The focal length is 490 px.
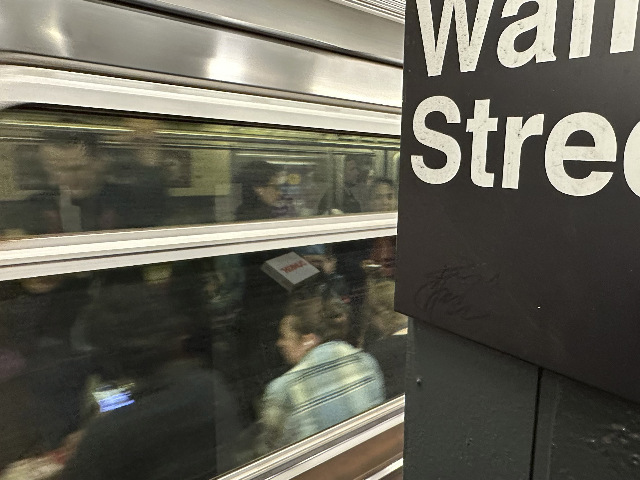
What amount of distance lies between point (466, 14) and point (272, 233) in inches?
36.9

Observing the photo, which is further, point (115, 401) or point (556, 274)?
point (115, 401)

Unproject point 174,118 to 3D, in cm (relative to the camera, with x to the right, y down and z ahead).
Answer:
(-35, -29, 122)

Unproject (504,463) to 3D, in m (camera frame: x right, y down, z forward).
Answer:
(0.27, 0.33, 0.70)

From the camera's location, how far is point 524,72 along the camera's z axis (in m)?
0.54

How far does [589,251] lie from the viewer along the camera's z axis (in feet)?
1.64

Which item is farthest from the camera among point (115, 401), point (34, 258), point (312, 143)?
point (312, 143)

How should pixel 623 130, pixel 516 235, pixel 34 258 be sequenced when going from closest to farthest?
pixel 623 130 < pixel 516 235 < pixel 34 258

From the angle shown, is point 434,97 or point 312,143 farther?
point 312,143

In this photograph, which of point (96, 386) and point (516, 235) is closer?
point (516, 235)

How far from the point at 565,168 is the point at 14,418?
1209 mm

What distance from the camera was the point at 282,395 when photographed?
5.39 feet

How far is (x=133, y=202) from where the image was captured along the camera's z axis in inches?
47.4

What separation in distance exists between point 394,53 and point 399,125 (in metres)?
0.23

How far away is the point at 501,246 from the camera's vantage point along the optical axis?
0.59m

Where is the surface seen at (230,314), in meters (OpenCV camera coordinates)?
(-0.25, 0.21, 1.44)

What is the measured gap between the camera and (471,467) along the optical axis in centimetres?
75

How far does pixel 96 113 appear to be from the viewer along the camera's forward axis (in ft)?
3.67

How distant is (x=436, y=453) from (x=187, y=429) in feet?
2.80

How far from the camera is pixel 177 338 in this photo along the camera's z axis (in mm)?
1346

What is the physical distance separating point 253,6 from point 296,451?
53.6 inches

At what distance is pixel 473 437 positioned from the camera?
0.74 metres

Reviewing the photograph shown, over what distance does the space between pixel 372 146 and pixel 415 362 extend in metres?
1.05
